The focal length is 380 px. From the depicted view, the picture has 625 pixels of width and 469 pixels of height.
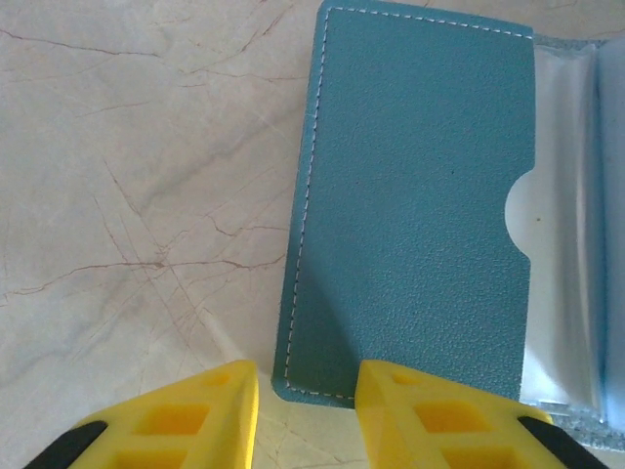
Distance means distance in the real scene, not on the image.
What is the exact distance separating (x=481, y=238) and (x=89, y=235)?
10.7 centimetres

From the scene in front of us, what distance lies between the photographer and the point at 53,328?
107mm

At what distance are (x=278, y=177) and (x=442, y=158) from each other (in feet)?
0.144

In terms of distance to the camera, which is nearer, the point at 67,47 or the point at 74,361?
the point at 74,361

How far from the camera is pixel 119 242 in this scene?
0.110 m

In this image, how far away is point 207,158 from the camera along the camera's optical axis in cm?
11.2

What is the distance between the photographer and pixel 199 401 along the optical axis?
2.76 inches

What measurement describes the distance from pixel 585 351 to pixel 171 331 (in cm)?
10.4

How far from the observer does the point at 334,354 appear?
8.9 cm

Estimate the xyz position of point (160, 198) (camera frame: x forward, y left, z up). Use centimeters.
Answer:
(11.1, 4.3, 1.1)

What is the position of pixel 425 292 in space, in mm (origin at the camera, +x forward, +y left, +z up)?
(89, -28, -13)

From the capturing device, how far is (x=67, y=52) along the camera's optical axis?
0.411ft

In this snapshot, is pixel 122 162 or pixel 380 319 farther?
pixel 122 162

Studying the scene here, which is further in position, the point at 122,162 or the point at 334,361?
the point at 122,162

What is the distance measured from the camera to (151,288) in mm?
106

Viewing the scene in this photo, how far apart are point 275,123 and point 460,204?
0.185ft

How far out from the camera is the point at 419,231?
92 mm

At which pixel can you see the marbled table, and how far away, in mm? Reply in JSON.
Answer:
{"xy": [127, 195], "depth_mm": 113}
